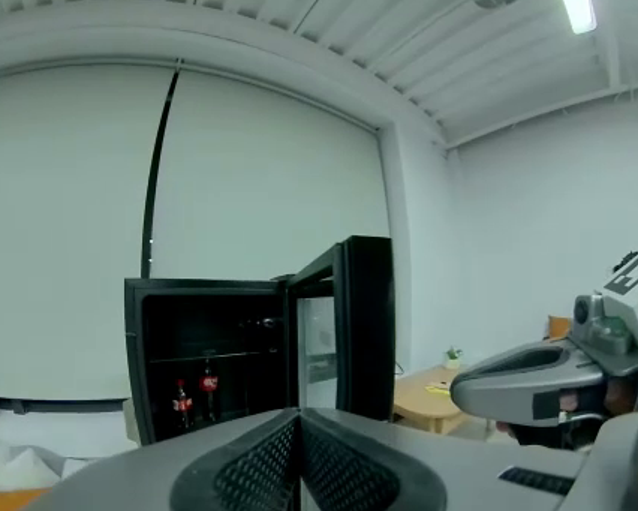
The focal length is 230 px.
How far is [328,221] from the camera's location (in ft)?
5.193

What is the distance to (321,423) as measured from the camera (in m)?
0.083

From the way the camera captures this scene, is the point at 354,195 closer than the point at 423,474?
No

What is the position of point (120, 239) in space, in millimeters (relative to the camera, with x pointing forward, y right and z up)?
(883, -960, 124)

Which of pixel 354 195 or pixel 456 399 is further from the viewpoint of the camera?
pixel 354 195

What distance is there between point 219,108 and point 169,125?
13.27 inches

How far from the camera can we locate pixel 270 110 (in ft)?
4.888

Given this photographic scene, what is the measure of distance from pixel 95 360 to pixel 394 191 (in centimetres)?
232.4

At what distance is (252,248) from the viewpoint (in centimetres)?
126.9

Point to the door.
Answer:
(346, 331)

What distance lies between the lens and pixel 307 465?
0.077 meters

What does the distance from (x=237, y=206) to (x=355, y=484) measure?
4.430ft

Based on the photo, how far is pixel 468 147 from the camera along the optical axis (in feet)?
7.654

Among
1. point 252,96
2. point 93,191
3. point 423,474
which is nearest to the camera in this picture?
point 423,474

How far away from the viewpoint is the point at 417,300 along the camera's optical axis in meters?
1.694

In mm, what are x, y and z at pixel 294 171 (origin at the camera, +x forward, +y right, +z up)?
(1503, -157, 564)

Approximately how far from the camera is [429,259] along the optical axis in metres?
1.861

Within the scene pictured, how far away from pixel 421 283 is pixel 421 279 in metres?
0.036
